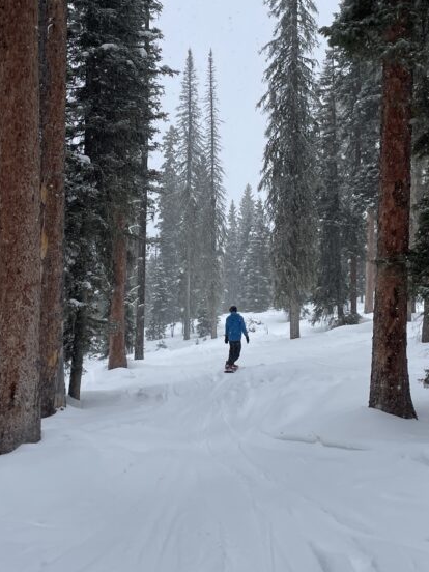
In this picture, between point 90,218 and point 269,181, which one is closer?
point 90,218

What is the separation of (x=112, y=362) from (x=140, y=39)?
10.4 meters

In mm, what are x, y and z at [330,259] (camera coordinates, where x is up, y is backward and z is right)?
(1426, -25360, 5923)

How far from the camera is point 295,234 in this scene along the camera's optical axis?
20667 mm

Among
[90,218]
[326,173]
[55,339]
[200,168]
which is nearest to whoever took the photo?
[55,339]

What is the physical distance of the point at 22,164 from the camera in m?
6.34

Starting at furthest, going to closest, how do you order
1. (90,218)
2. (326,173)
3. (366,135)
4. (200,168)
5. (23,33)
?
(200,168) > (326,173) > (366,135) > (90,218) > (23,33)

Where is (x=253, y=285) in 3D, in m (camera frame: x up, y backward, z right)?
(0.22, -50.20, 3.94)

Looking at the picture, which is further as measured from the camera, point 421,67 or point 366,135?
point 366,135

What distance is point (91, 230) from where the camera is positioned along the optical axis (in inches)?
437

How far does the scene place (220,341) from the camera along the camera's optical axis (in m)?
28.9

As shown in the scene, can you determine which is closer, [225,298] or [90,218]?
[90,218]

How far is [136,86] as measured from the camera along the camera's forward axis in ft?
39.0

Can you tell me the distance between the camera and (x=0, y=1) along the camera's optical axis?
6.04 m

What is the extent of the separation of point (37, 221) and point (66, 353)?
5.70 meters

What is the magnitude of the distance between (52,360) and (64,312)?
1.45 m

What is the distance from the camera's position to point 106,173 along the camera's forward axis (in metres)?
11.6

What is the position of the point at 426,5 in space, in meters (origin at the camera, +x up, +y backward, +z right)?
(3.94, -6.60, 2.98)

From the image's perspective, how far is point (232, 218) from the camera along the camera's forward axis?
67.7 metres

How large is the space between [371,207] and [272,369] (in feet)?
43.8

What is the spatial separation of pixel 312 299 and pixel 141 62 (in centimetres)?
1683

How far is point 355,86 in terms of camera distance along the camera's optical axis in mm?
19111

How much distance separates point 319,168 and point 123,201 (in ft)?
44.8
